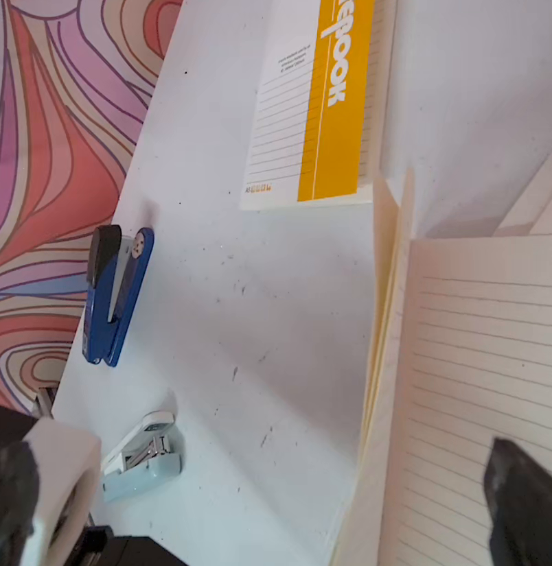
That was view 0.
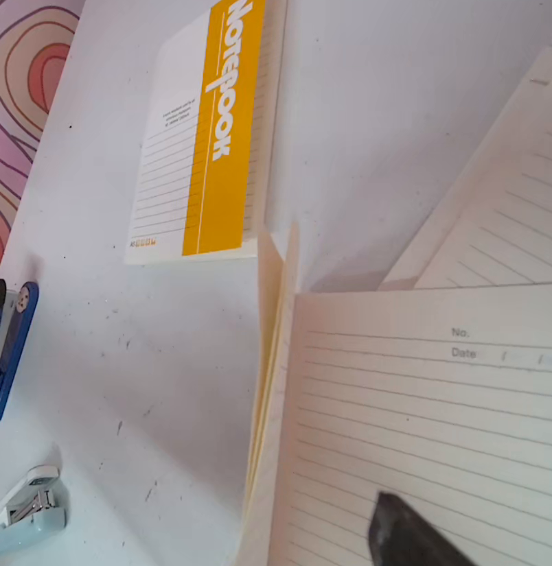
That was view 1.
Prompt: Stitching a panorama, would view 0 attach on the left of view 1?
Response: yes

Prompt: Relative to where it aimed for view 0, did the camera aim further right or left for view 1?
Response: right

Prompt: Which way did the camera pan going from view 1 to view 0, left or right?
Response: left

